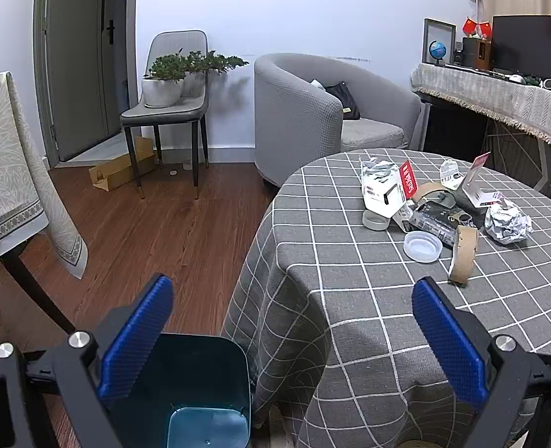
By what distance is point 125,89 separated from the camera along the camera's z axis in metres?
2.43

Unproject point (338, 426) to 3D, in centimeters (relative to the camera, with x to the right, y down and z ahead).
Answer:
(5.2, 17.9, 21.7)

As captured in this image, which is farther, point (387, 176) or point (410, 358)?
point (387, 176)

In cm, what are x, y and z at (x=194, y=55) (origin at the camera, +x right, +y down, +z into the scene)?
(-43.6, -86.0, 134.7)

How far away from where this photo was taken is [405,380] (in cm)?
17.8

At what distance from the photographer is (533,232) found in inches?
11.52

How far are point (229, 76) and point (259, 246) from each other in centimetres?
153.6

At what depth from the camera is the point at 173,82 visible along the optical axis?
4.177ft

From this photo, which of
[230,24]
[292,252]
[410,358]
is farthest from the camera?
[230,24]

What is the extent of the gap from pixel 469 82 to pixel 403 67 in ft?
1.84

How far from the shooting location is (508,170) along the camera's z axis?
4.433 ft

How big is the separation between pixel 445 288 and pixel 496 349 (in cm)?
19.3

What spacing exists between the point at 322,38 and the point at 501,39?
1141mm

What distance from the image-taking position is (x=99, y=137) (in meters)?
2.28

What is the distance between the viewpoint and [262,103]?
123.1 cm

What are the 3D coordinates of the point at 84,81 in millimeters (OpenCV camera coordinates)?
(-1603, -1110, 1911)

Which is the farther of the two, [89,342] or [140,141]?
[140,141]

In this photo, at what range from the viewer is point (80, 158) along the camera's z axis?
6.424 feet

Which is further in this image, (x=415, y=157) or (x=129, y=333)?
(x=415, y=157)

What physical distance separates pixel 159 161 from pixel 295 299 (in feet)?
5.66

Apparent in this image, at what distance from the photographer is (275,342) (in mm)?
324

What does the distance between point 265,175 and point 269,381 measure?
1.10 meters

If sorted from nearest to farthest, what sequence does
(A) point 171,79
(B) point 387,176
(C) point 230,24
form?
(B) point 387,176
(A) point 171,79
(C) point 230,24
